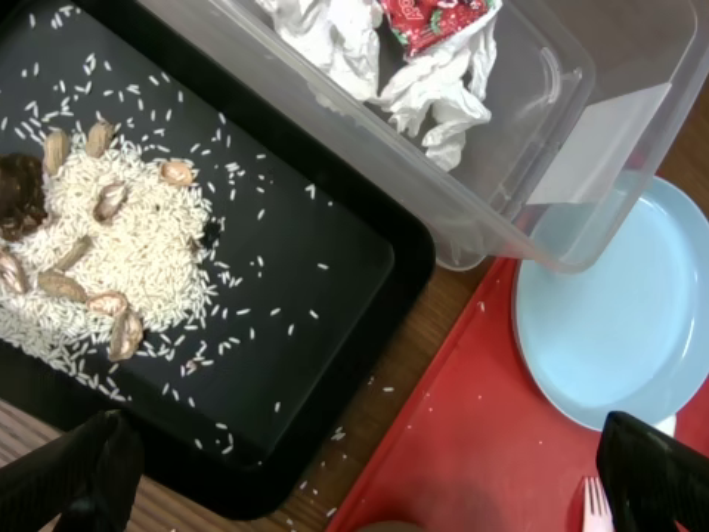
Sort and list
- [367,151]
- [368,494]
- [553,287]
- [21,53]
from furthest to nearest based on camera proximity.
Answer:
[553,287]
[368,494]
[21,53]
[367,151]

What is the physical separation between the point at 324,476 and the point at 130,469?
0.226 meters

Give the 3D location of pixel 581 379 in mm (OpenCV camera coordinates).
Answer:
(164, 81, 339)

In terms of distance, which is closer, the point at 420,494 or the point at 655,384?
the point at 420,494

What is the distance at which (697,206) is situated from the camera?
0.372m

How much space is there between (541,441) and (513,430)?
0.025 m

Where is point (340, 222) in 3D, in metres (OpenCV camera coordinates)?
(-0.008, -0.027, 0.297)

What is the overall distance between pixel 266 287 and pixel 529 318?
178 mm

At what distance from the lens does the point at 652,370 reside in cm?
35.4

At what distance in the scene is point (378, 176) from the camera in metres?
0.252

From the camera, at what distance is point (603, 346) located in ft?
1.129

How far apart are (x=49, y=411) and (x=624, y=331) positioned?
0.367 metres

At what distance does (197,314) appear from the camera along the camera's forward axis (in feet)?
0.903

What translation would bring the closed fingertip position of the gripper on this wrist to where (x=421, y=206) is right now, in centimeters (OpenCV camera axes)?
(3.4, -6.6, 16.1)

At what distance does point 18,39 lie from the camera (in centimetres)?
25.5

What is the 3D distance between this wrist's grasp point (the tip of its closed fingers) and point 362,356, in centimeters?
18.2

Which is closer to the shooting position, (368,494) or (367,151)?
(367,151)

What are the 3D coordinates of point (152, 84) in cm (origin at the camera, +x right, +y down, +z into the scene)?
(-11.2, -10.1, 27.0)

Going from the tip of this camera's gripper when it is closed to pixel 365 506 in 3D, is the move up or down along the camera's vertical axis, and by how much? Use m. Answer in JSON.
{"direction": "down", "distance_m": 0.118}

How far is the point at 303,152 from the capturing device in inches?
10.73

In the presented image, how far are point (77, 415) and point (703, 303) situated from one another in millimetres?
423

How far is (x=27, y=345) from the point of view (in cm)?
25.6

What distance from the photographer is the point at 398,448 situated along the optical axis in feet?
1.009

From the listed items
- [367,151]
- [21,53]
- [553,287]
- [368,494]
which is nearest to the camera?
[367,151]

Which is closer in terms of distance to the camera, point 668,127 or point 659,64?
point 668,127

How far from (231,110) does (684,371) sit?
36.8cm

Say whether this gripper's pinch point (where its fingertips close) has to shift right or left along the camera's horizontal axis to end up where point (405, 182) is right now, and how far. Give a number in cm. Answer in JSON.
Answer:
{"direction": "right", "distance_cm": 2.3}
